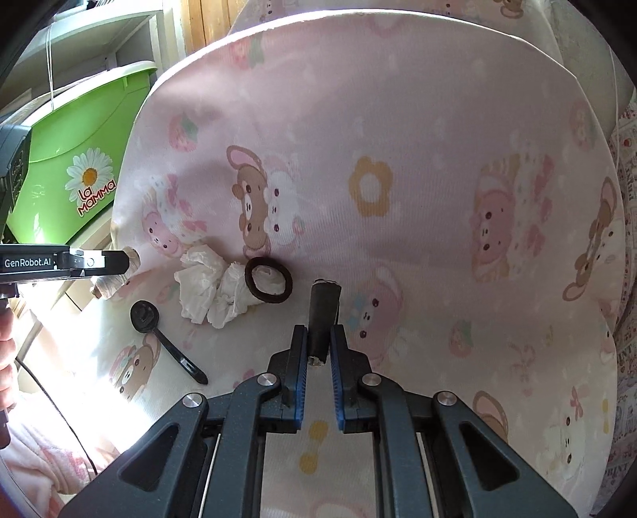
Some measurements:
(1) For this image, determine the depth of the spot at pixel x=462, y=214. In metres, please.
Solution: 0.119
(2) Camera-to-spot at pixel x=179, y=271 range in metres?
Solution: 0.207
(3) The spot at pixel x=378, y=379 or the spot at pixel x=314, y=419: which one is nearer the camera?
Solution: spot at pixel x=378, y=379
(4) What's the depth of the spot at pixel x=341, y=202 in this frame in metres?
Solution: 0.142
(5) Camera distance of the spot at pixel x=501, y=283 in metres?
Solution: 0.136
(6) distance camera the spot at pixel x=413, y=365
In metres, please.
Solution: 0.149
